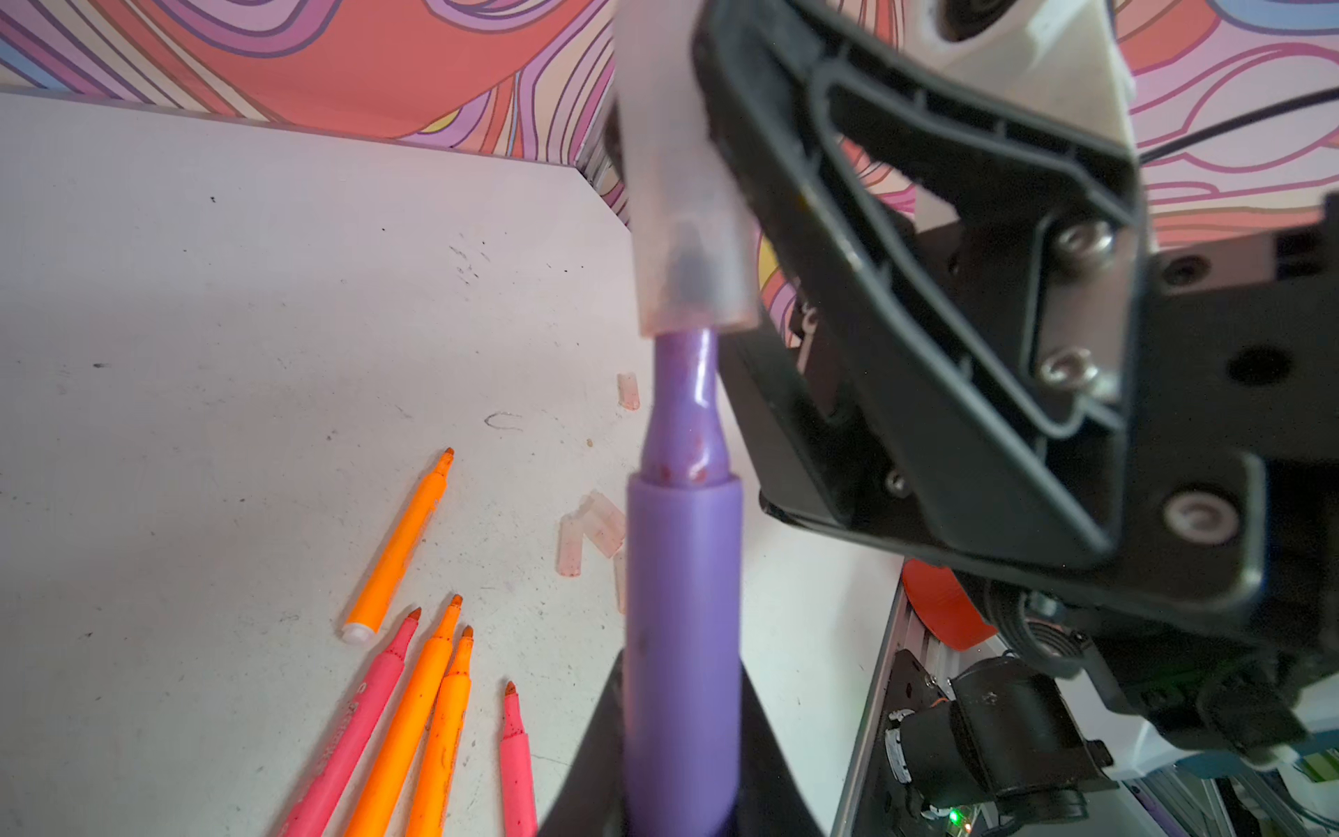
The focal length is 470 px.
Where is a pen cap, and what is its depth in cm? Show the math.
Position in the image: (681, 217)
Edge pixels: (622, 171), (723, 161)
Apparent span = √((723 - 622)² + (171 - 161)²) = 101 px
Physical span ≈ 1.3 cm
Depth = focal length · physical span / apparent span = 470 · 1.3 / 101 = 6.0 cm
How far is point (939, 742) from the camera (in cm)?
7.6
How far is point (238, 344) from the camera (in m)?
0.295
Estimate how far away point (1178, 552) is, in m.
0.061
